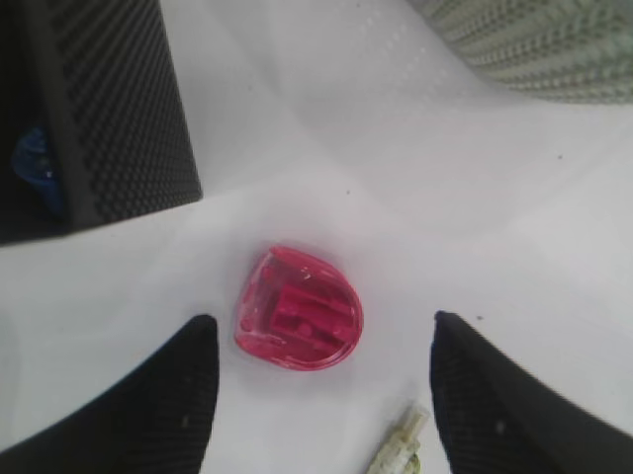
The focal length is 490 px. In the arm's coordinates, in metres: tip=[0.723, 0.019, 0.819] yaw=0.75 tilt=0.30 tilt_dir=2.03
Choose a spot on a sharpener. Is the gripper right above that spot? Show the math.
Sharpener: pixel (298, 322)
Spot straight below the gripper: (313, 309)
Offset right in the picture ~ -0.005 m
Offset up in the picture ~ -0.004 m
Picture right, in the arm's axes = (cos(yaw), sin(yaw)) = (cos(0.75), sin(0.75)) = (0.732, 0.682)
Picture up, in the arm's axes = (-sin(yaw), cos(yaw)) = (-0.682, 0.732)
Move = offset right * picture right + offset up * picture up = -0.005 * (0.732, 0.682) + (-0.004) * (-0.682, 0.732) = (-0.001, -0.006) m
Target = tip + move = (0.723, 0.019) + (-0.001, -0.006) = (0.722, 0.013) m
Length of the move = sqrt((-0.001)**2 + (-0.006)**2) = 0.006 m
Lined up (within 0.02 m)? 0.006 < 0.02, so yes
